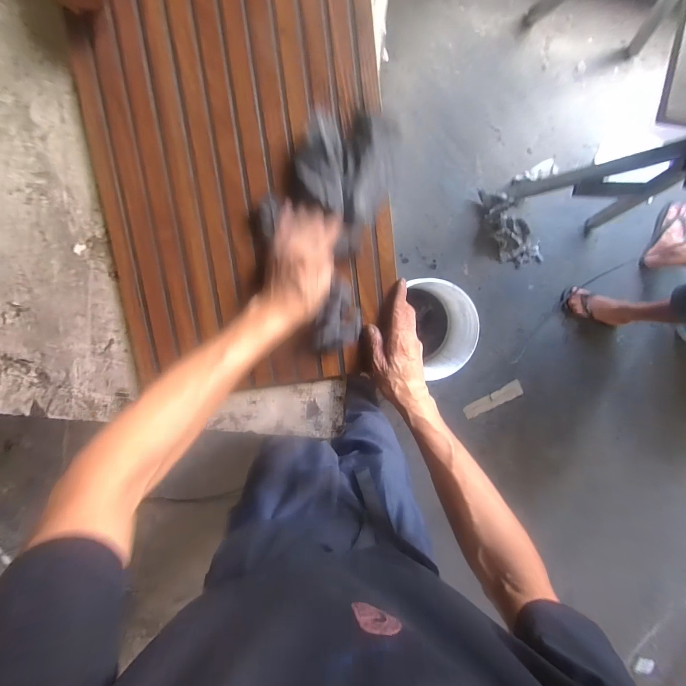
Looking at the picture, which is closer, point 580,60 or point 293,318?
point 293,318

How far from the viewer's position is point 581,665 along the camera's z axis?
0.750ft

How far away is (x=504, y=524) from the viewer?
1.159 feet

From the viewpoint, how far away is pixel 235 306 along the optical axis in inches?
16.52

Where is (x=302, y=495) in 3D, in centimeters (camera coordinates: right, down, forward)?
(-7.2, 27.0, 54.2)

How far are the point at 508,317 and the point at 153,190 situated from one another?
1273 millimetres

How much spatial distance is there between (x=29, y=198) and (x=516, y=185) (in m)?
1.35

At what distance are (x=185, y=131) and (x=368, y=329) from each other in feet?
1.13

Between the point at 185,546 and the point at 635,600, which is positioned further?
the point at 635,600

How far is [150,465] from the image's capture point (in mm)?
280

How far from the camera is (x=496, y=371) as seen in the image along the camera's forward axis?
1295 mm

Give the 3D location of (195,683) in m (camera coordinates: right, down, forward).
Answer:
(-0.079, 0.183, 0.166)

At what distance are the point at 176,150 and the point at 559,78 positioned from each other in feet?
4.78

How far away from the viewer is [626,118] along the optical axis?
1122 mm

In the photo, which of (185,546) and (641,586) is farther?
(641,586)

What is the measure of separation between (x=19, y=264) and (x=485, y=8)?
1.59 meters

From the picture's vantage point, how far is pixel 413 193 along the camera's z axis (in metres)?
1.16

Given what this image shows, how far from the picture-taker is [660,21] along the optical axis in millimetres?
978

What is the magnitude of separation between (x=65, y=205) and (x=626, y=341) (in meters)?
1.74

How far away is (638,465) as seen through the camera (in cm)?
133.1

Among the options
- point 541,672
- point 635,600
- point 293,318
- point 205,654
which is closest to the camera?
point 205,654

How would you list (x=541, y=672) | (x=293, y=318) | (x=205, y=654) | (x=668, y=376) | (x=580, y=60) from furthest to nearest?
(x=668, y=376) > (x=580, y=60) > (x=293, y=318) > (x=541, y=672) > (x=205, y=654)

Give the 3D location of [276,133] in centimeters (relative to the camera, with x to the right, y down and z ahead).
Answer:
(-8.5, -26.8, 39.2)
